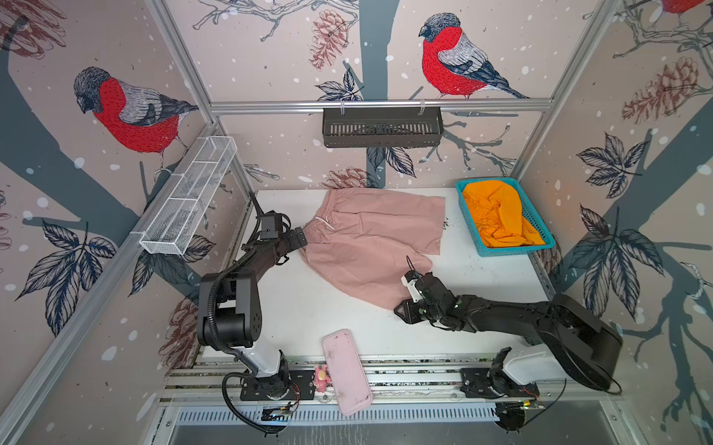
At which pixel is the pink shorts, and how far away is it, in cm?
(369, 246), 102.4 cm
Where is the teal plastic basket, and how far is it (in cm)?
(500, 219), 101.9 cm
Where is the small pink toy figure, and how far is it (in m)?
(321, 379), 0.731 m
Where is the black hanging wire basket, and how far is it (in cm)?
(343, 127), 95.2 cm
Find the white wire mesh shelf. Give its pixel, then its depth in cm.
(169, 231), 70.6 cm
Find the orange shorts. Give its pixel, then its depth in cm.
(496, 205), 105.4 cm
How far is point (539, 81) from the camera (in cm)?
89.7
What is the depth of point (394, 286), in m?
0.890
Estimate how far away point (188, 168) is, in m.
0.800
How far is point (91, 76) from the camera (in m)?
0.570
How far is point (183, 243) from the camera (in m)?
0.688
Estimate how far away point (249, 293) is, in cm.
47.8
